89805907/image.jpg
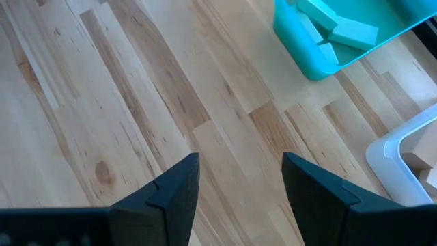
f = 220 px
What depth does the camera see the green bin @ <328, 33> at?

30.4 centimeters

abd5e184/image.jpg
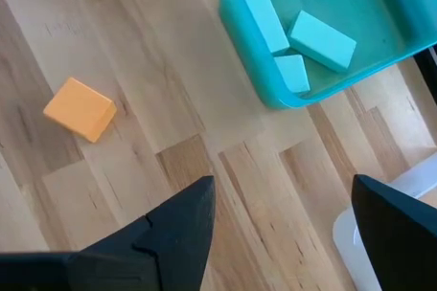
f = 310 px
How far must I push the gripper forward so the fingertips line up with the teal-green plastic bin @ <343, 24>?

22.5 centimeters

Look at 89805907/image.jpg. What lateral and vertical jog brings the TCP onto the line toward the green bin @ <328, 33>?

right: 13.5 centimeters, then up: 6.6 centimeters

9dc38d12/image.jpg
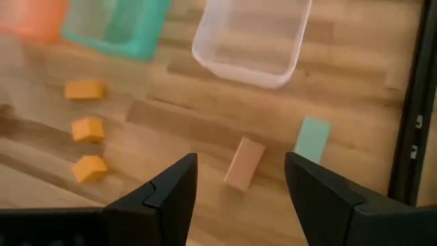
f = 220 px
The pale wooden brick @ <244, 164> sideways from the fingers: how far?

right: 1.7 centimeters

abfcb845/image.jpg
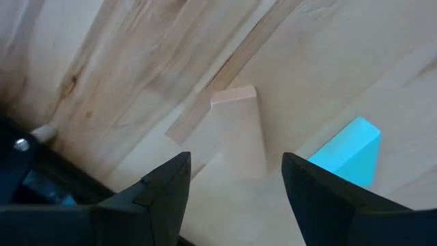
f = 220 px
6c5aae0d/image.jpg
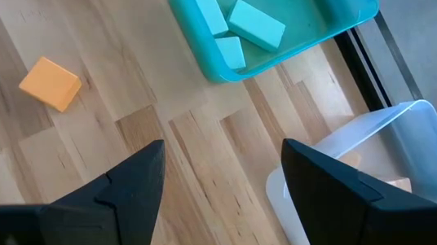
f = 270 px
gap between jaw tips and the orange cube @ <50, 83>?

15.7 centimeters

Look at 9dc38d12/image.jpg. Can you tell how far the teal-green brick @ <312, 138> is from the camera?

26.4 centimeters

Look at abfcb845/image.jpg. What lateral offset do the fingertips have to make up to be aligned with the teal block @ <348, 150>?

right: 8.1 centimeters

